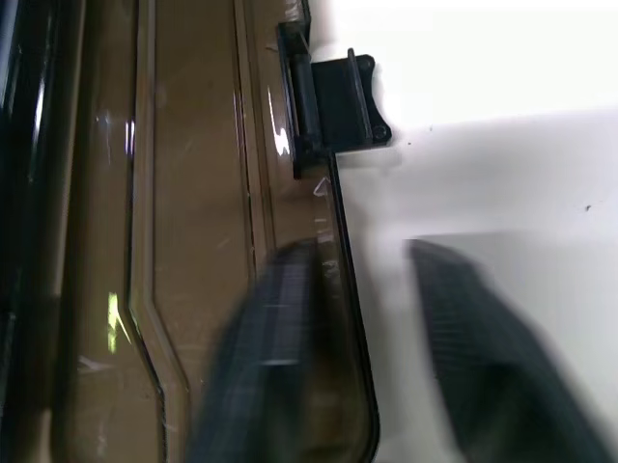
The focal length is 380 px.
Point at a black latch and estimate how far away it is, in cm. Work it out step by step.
Location: (333, 116)
Edges: (287, 101), (371, 88)
Apparent size = sqrt((371 - 287)^2 + (101 - 88)^2) = 85 px
True size: about 2.4 cm
Depth = focal length * true size / apparent size = 380 * 2.4 / 85 = 10.7 cm
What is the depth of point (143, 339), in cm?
9.3
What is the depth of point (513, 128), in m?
0.123
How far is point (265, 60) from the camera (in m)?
0.115
